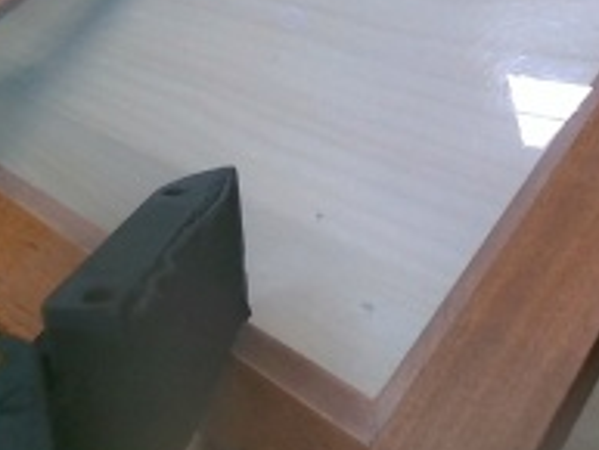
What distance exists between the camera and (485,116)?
15.6cm

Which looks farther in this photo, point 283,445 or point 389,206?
point 389,206

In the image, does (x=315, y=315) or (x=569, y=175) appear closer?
(x=569, y=175)

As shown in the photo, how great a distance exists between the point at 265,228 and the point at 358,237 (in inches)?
1.09

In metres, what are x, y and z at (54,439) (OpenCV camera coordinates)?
(-0.019, 0.017, 0.059)

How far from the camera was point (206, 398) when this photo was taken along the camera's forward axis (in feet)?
0.30

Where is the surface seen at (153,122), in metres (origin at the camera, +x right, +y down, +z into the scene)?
(-0.045, -0.033, 0.223)

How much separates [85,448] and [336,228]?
0.10 m

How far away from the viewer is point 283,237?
17.0 centimetres

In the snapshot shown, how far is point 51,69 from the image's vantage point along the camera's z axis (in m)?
0.27

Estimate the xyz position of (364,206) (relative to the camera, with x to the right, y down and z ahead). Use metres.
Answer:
(0.016, -0.005, 0.162)

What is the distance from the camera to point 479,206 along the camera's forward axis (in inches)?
5.71

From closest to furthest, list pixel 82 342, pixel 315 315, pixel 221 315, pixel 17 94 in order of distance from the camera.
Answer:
pixel 82 342 → pixel 221 315 → pixel 315 315 → pixel 17 94

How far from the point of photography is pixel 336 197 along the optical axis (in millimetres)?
169

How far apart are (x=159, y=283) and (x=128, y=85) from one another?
178 millimetres

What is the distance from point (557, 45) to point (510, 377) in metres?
0.11

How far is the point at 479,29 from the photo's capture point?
0.562 ft

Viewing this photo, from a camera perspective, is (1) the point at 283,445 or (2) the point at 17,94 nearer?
(1) the point at 283,445

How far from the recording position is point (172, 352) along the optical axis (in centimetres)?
8.0

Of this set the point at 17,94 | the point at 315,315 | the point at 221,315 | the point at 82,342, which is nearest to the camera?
the point at 82,342

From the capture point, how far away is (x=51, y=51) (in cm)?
27.7

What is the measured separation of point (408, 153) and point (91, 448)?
108mm
